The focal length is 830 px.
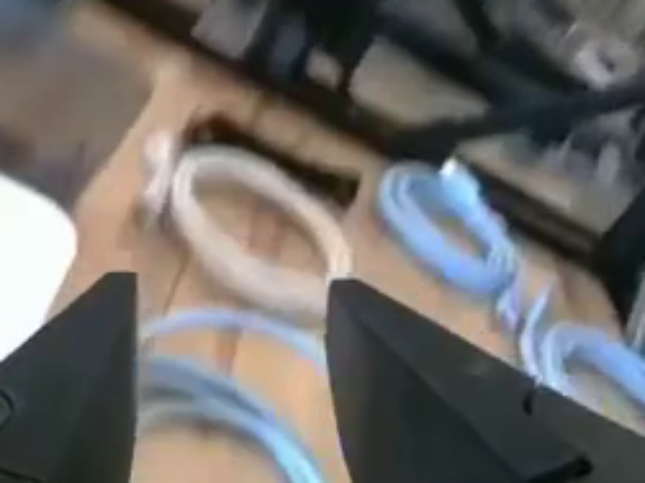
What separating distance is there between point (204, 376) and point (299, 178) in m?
0.195

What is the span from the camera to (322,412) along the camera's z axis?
394 mm

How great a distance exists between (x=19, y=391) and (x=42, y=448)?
0.41 inches

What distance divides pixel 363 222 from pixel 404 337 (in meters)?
0.456

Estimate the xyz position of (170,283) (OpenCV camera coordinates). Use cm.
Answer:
(-7.4, 2.1, 39.9)

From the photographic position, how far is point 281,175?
51.6cm

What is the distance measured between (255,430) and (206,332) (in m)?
0.052

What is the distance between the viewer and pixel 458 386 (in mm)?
80

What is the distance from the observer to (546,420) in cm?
7.4

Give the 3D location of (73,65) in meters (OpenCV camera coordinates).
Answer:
(-0.152, -0.107, 0.486)

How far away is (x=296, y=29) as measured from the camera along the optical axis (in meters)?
0.690

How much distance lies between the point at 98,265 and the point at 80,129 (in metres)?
0.102

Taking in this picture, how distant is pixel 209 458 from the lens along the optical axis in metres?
0.344

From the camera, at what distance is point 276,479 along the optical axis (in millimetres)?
355

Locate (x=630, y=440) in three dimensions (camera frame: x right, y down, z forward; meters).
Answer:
(0.023, 0.015, 0.073)

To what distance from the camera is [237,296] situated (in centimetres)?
41.9

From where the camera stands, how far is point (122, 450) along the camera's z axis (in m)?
0.091
